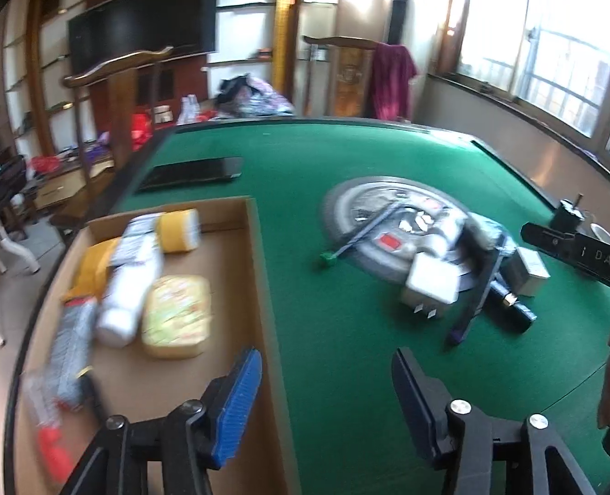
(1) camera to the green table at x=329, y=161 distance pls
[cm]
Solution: I'd estimate 44.1 cm.
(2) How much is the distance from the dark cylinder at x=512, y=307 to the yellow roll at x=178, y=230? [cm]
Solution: Somewhere around 32.2 cm.
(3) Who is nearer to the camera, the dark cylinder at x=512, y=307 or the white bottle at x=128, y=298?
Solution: The white bottle is nearer the lens.
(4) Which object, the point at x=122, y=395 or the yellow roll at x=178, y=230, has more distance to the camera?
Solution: The yellow roll at x=178, y=230, I'd say.
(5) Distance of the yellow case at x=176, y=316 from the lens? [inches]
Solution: About 7.1 in.
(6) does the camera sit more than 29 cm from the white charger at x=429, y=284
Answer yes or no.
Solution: no
